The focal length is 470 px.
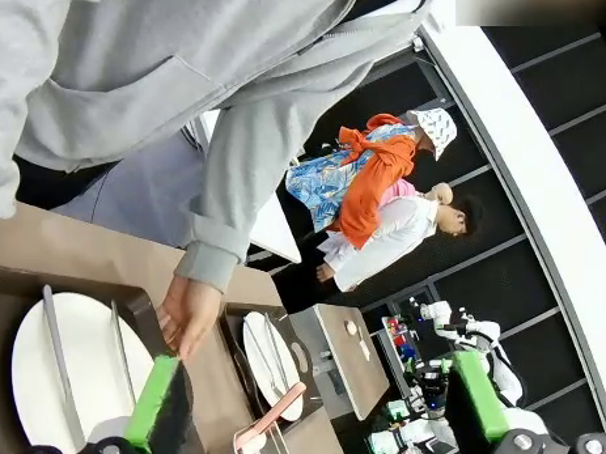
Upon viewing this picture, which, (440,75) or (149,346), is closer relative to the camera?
(149,346)

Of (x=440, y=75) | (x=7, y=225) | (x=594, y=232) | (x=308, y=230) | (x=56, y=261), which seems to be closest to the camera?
(x=7, y=225)

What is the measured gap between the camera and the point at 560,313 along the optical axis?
14.002 ft

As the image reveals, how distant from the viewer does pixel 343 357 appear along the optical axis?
7.614 ft

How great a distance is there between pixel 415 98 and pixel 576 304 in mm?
2791

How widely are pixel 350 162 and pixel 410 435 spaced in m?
1.333

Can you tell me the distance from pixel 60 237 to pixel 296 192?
1679 millimetres

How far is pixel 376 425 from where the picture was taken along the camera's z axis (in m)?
2.271

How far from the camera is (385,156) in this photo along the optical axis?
2.082 m

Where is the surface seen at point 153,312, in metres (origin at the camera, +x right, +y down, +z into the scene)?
(-0.226, 0.128, 0.688)

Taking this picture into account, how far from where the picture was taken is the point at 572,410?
4.063 metres

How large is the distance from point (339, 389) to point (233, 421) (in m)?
1.519

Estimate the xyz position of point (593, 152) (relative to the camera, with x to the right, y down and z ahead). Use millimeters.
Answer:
(3001, -783, 4246)

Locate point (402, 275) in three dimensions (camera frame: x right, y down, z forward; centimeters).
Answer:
(102.2, 49.7, 479.6)

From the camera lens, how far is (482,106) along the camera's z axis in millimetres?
4680

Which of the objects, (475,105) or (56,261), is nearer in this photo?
(56,261)

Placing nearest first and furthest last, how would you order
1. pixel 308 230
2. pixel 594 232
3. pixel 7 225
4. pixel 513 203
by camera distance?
pixel 7 225, pixel 308 230, pixel 594 232, pixel 513 203

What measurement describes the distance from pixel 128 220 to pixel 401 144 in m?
1.434

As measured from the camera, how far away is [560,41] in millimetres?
4560

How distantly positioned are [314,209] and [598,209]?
349.2cm

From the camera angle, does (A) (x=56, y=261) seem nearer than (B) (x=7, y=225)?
No

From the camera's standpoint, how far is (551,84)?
4.490 meters

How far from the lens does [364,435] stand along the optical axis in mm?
2119
